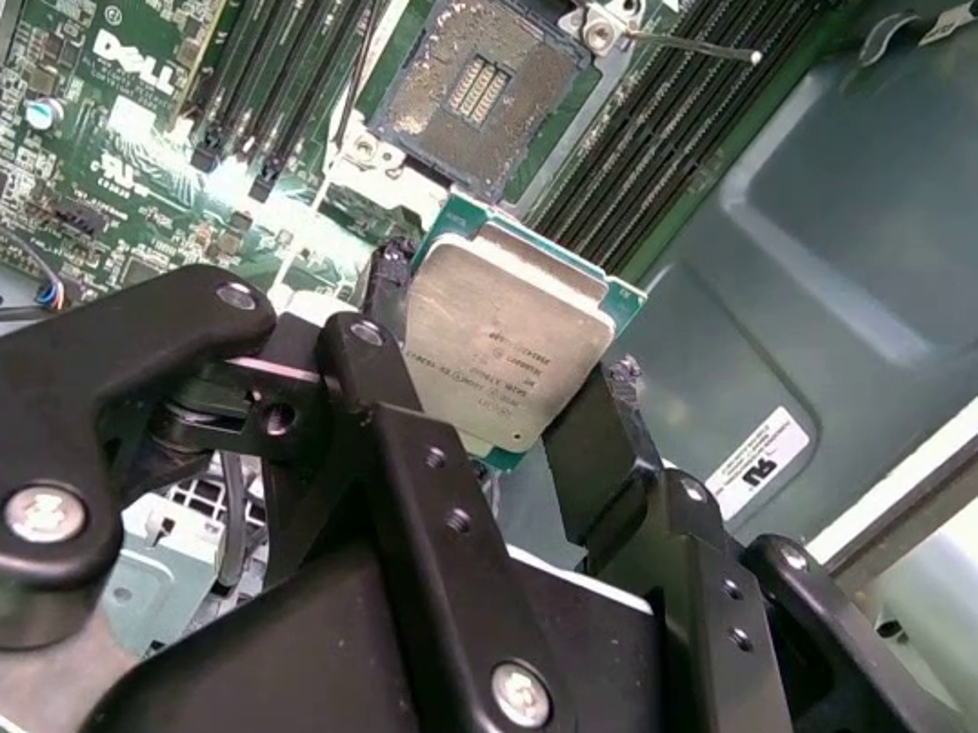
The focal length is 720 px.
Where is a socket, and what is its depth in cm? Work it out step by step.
Location: (480, 82)
Endpoints: (431, 168), (528, 6)
Size in pixels = sqrt((528 - 431)^2 + (168 - 6)^2) = 189 px
Actual size ≈ 5.9 cm
Distance from the camera = focal length * actual size / size in pixels = 720 * 5.9 / 189 = 22.5 cm
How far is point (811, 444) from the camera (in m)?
0.172
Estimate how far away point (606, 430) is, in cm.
14.1
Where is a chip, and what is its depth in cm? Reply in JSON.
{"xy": [502, 351], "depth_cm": 14.8}
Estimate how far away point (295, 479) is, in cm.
11.0
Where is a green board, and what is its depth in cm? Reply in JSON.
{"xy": [137, 55], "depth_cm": 23.0}
